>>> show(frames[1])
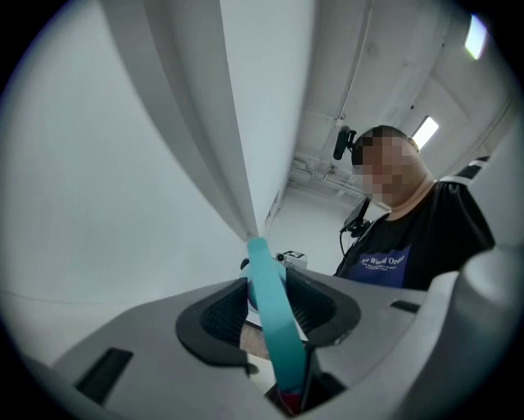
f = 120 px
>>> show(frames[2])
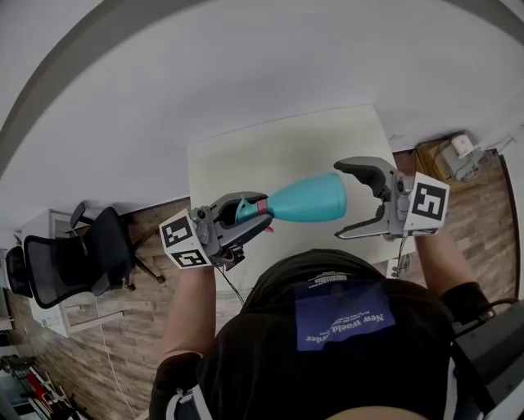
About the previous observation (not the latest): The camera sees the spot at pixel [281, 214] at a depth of 266.1 cm.
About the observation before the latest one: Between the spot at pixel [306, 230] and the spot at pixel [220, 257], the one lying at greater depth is the spot at pixel [306, 230].
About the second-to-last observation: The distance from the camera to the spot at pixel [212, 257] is 87.6 cm.
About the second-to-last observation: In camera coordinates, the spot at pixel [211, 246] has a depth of 81.5 cm.
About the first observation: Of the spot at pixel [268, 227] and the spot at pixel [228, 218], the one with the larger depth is the spot at pixel [268, 227].
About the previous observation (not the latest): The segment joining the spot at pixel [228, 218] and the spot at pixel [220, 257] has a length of 40.9 cm.
